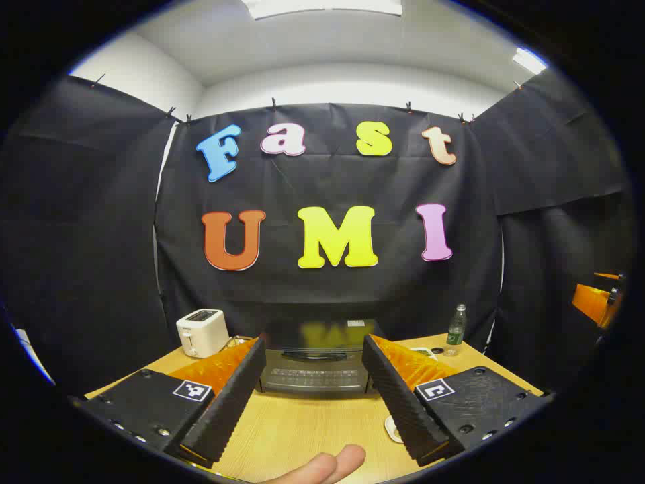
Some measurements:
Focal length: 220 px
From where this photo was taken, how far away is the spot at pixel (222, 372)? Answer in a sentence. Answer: Seen from the camera, the spot at pixel (222, 372) lies at a depth of 8.6cm.
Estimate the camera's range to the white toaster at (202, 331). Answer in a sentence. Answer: In camera coordinates, the white toaster at (202, 331) has a depth of 51.9cm.
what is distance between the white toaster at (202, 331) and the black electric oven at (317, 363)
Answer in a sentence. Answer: The Euclidean distance from the white toaster at (202, 331) to the black electric oven at (317, 363) measures 37.9cm.
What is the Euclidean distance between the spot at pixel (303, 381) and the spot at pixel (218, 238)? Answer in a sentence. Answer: Between the spot at pixel (303, 381) and the spot at pixel (218, 238), the distance is 70.8cm.
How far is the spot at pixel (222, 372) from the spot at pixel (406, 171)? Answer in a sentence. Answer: The spot at pixel (222, 372) and the spot at pixel (406, 171) sit about 99.7cm from each other.
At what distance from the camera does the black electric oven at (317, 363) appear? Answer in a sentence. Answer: The black electric oven at (317, 363) lies at roughly 37.6cm from the camera.
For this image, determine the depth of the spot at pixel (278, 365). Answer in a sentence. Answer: The camera is separated from the spot at pixel (278, 365) by 37.6cm.
